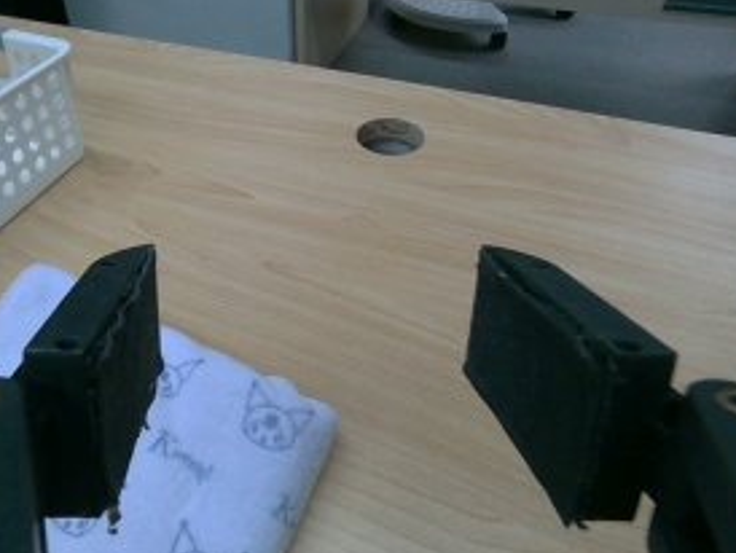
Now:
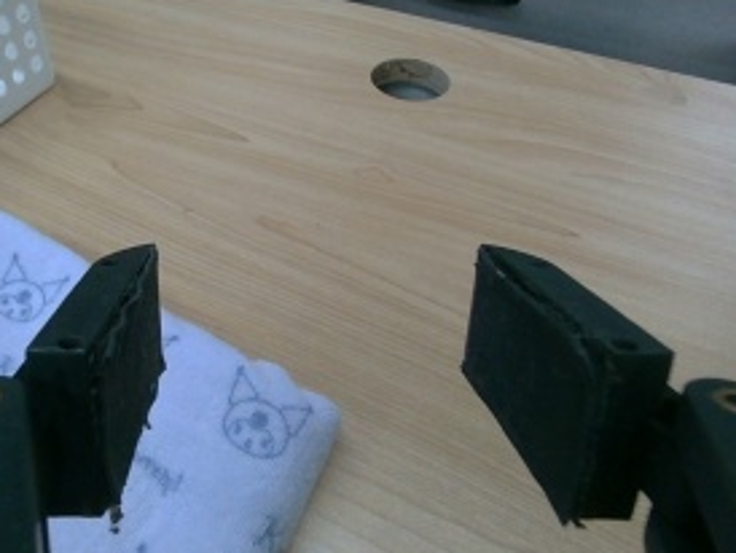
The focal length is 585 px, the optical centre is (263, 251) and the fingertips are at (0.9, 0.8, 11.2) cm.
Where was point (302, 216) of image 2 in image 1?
[300, 258]
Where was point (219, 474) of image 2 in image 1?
[242, 463]
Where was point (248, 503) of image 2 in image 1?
[265, 484]
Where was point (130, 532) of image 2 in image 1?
[173, 512]
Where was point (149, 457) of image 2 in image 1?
[185, 454]
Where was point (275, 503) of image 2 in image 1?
[287, 484]
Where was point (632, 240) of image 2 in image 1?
[583, 265]
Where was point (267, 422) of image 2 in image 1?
[278, 422]
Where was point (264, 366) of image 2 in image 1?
[274, 379]
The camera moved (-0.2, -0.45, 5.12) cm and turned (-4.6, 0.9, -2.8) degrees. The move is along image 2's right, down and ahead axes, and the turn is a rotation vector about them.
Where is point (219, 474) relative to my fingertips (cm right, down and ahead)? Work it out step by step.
In image 1: (242, 463)
Lens distortion: small
With the camera's turn undone = (242, 463) rotated by (4.6, -0.9, 2.8) degrees = (224, 410)
Parallax in y = 410 - 474 = -64 px
Pixels from centre = 410 - 251 = 159 px
Depth = (focal length * move down - pixels from centre * move ahead) / parallax = (585 * (-0.45) - 159 * 5.12) / (-64) = (-263.25 - 814.08) / (-64) = -1077.33 / (-64) = 16.8 cm
Right of the camera = (x - centre x) * depth / focal length = (219 - 263) * 16.8 / 585 = -1.3 cm
Down from the camera = (y - centre y) * depth / focal length = (474 - 251) * 16.8 / 585 = 6.4 cm
From the fingertips = (right, down, depth) - fingertips = (-1.3, 6.4, 16.8) - (0.9, 0.8, 11.2) = (-2.2, 5.6, 5.6) cm
Between the fingers? no
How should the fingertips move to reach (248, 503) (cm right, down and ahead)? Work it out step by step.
In image 1: (265, 484)
Lens distortion: small
With the camera's turn undone = (265, 484) rotated by (4.6, -0.9, 2.8) degrees = (246, 431)
Parallax in y = 431 - 503 = -72 px
Pixels from centre = 431 - 251 = 180 px
Depth = (focal length * move down - pixels from centre * move ahead) / parallax = (585 * (-0.45) - 180 * 5.12) / (-72) = (-263.25 - 921.6) / (-72) = -1184.85 / (-72) = 16.5 cm
Right of the camera = (x - centre x) * depth / focal length = (248 - 263) * 16.5 / 585 = -0.4 cm
Down from the camera = (y - centre y) * depth / focal length = (503 - 251) * 16.5 / 585 = 7.1 cm
From the fingertips = (right, down, depth) - fingertips = (-0.4, 7.1, 16.5) - (0.9, 0.8, 11.2) = (-1.3, 6.3, 5.3) cm
Between the fingers? no
